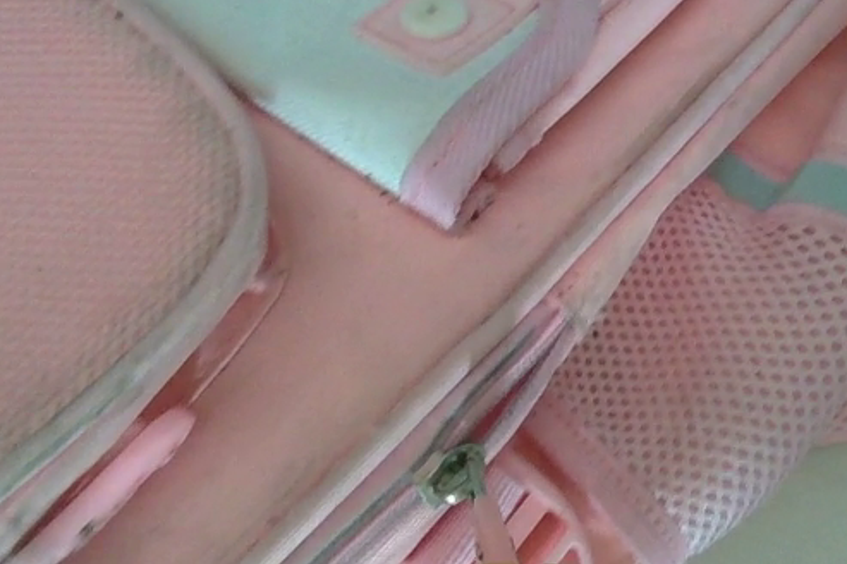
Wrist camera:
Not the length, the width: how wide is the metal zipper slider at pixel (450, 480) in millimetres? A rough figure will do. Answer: 12
